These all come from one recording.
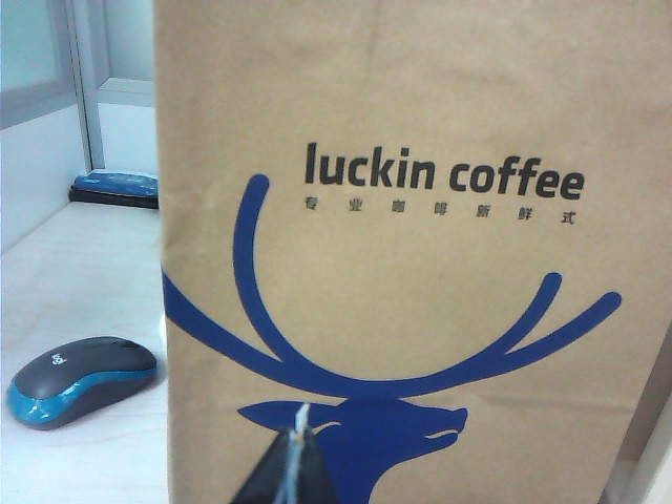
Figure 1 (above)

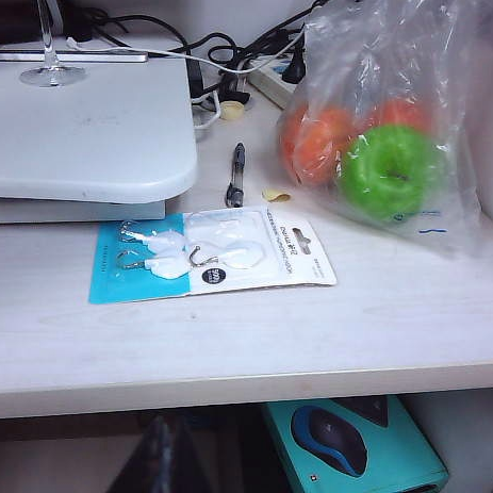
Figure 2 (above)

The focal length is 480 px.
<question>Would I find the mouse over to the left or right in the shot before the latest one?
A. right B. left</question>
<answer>B</answer>
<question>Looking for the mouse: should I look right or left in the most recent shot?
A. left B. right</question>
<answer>B</answer>
